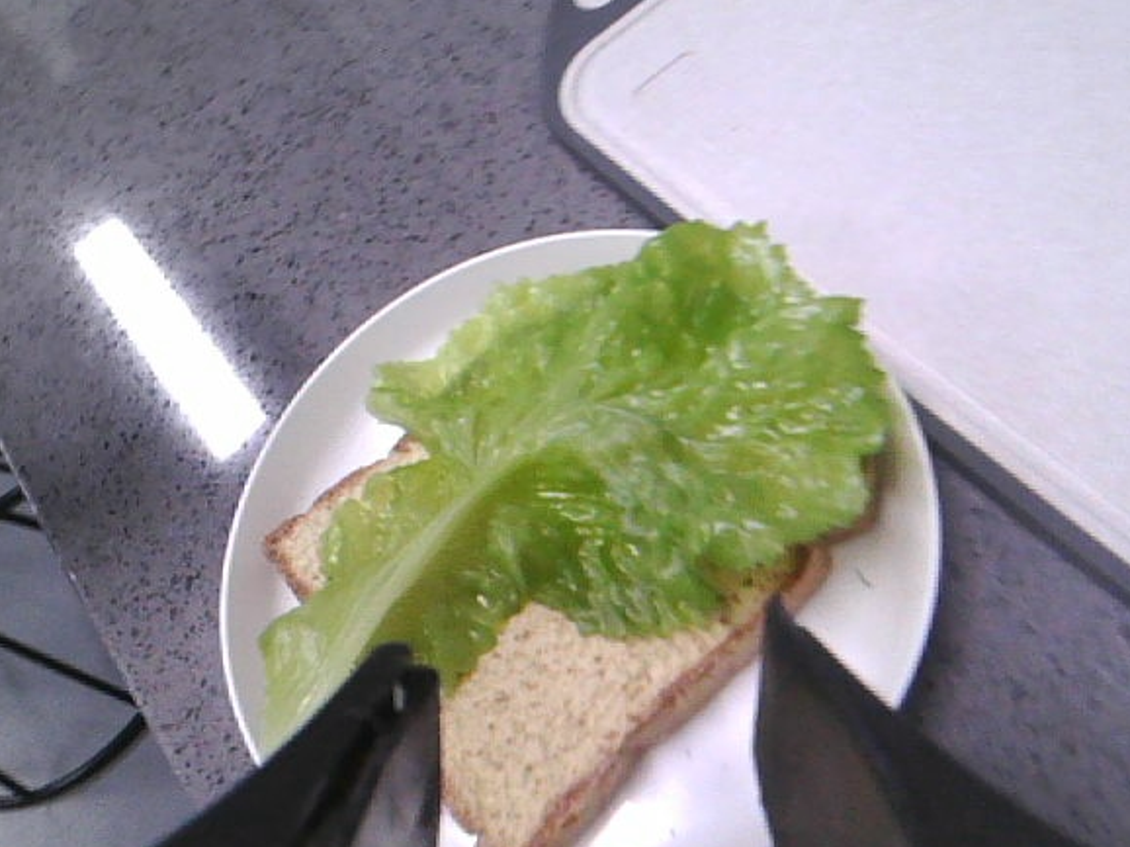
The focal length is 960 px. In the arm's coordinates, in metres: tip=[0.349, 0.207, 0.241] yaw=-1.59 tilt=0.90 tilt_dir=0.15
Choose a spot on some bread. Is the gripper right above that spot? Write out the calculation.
Bread: pixel (550, 724)
Going straight down, the gripper lands at: (704, 834)
Offset right in the picture ~ -0.032 m
Offset up in the picture ~ 0.023 m
Picture right, in the arm's axes = (cos(yaw), sin(yaw)) = (cos(-1.59), sin(-1.59)) = (-0.019, -1.000)
Picture up, in the arm's axes = (-sin(yaw), cos(yaw)) = (1.000, -0.019)
Move = offset right * picture right + offset up * picture up = -0.032 * (-0.019, -1.000) + 0.023 * (1.000, -0.019) = (0.024, 0.032) m
Goal = tip + move = (0.349, 0.207) + (0.024, 0.032) = (0.373, 0.239) m
Length of the move = sqrt(0.024**2 + 0.032**2) = 0.040 m
Lined up (within 0.02 m)? 0.040 >= 0.02, so no
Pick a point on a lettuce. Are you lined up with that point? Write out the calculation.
Lettuce: pixel (642, 425)
Going straight down, the gripper lands at: (704, 834)
Offset right in the picture ~ -0.004 m
Offset up in the picture ~ 0.083 m
Picture right, in the arm's axes = (cos(yaw), sin(yaw)) = (cos(-1.59), sin(-1.59)) = (-0.019, -1.000)
Picture up, in the arm's axes = (-sin(yaw), cos(yaw)) = (1.000, -0.019)
Move = offset right * picture right + offset up * picture up = -0.004 * (-0.019, -1.000) + 0.083 * (1.000, -0.019) = (0.083, 0.002) m
Goal = tip + move = (0.349, 0.207) + (0.083, 0.002) = (0.432, 0.209) m
Length of the move = sqrt(0.083**2 + 0.002**2) = 0.083 m
Lined up (within 0.02 m)? 0.083 >= 0.02, so no
